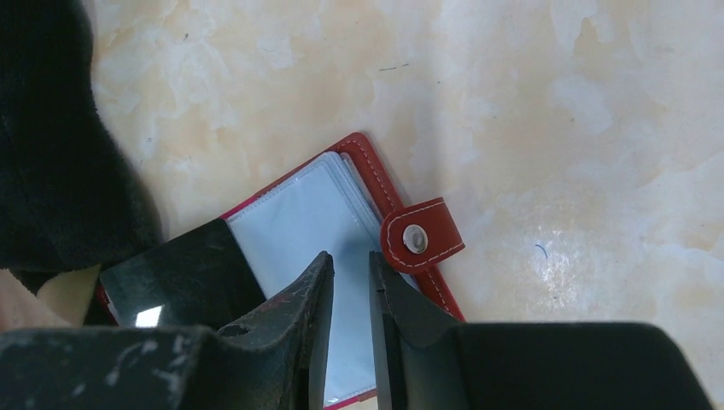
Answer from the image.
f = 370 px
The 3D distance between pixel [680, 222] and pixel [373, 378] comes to 13.2 cm.
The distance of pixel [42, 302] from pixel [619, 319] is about 27.5 cm.
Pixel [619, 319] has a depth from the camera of 13.8 cm.
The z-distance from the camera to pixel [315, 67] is 16.2 cm.
